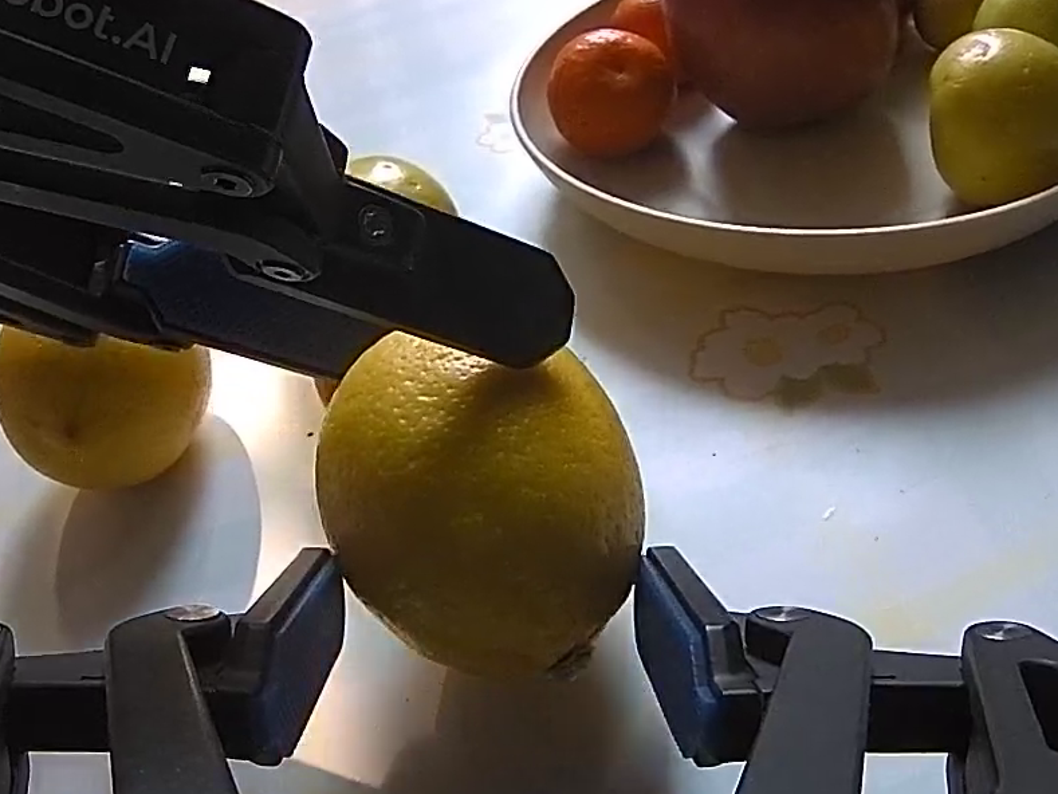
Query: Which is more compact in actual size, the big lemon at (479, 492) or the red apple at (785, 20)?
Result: the big lemon
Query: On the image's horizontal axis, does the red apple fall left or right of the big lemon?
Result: right
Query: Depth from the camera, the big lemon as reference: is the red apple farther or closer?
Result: farther
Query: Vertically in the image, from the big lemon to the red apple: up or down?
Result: up
